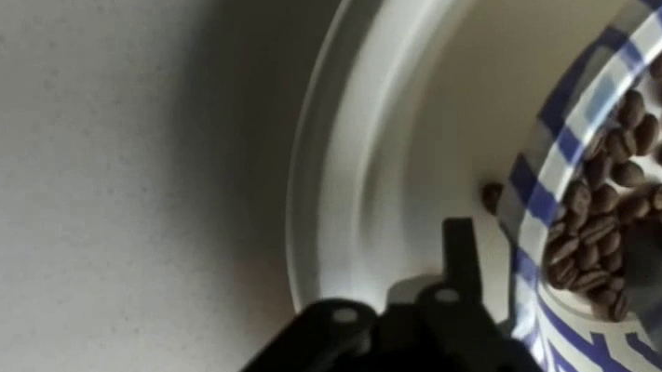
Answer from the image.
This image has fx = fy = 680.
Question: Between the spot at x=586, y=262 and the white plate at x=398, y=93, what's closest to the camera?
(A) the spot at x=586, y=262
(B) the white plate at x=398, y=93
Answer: (B)

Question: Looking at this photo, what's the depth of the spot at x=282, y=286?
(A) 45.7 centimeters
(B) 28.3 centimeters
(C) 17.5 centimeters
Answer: (C)

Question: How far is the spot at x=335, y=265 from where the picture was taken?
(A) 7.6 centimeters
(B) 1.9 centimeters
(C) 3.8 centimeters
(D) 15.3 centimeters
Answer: (D)

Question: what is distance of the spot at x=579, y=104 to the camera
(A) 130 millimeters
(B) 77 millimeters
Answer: (A)

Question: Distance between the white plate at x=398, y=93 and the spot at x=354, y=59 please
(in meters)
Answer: 0.016 meters

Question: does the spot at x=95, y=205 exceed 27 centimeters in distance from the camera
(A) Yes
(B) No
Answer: (B)

